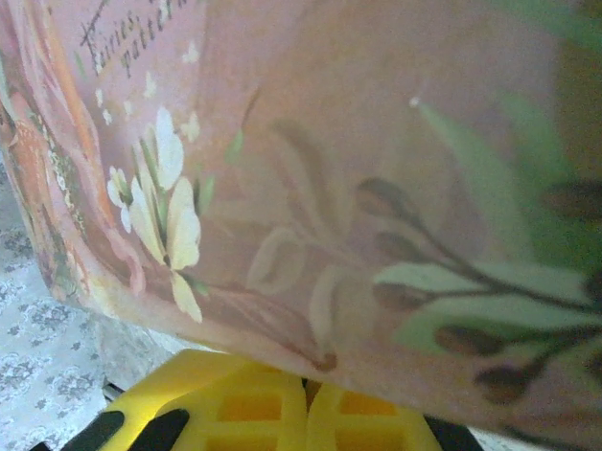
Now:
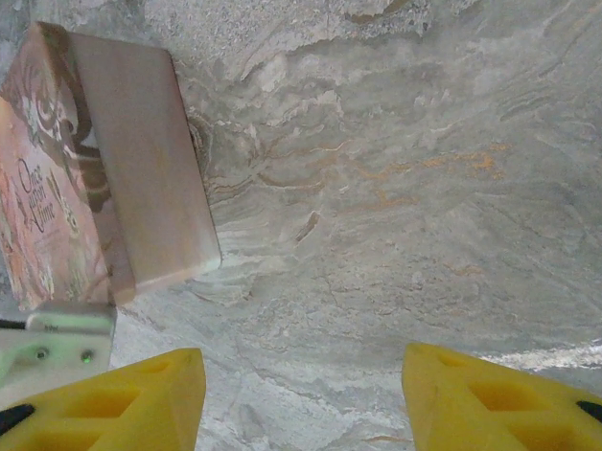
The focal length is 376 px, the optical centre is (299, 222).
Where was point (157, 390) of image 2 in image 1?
on the gripper
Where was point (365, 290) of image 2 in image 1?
out of view
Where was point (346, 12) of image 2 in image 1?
out of view
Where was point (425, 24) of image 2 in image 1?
out of view
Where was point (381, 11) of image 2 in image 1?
out of view
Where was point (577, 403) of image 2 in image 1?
on the gripper
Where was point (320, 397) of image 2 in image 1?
out of view
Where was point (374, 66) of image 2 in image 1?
out of view
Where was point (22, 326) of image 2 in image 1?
moved
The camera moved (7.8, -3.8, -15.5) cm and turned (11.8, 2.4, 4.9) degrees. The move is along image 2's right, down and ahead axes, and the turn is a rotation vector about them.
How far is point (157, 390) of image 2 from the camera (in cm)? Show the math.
In image 1: it moves with the camera, so can't triangulate
Estimated depth: about 7.0 cm
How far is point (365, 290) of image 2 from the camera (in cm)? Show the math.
In image 1: out of view, so can't triangulate
Estimated depth: about 20.5 cm
